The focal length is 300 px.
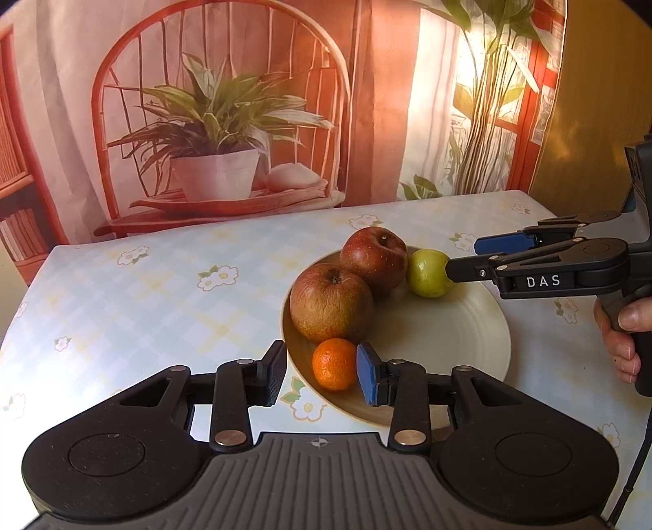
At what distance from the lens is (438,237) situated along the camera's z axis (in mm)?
373

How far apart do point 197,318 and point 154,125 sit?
30.8 centimetres

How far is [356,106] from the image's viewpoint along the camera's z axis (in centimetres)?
42.4

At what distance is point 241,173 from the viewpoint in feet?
1.471

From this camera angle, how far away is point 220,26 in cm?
29.0

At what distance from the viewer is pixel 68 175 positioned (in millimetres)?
358

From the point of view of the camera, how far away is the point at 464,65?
399 mm

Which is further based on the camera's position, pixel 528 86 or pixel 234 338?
pixel 528 86

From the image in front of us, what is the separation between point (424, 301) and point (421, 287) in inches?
0.88

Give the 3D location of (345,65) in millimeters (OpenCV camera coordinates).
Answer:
(38, -309, 371)

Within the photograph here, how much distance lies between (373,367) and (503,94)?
61.5 centimetres

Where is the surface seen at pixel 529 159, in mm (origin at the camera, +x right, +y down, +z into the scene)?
(495, -273, 556)

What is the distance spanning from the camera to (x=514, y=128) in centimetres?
49.6

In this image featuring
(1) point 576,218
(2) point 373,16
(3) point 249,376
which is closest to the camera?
(3) point 249,376

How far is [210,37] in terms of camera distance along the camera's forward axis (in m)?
0.298

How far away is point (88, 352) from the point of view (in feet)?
0.739

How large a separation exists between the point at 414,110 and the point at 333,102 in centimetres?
14.9

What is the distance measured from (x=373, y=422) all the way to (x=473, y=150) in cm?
56.3

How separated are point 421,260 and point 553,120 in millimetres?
610

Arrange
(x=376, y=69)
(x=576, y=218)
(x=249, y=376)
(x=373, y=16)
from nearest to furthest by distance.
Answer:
1. (x=249, y=376)
2. (x=576, y=218)
3. (x=373, y=16)
4. (x=376, y=69)

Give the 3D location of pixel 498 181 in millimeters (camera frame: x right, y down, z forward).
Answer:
(398, -209, 574)

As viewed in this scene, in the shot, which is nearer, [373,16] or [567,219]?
[567,219]

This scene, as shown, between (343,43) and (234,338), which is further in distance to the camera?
(343,43)
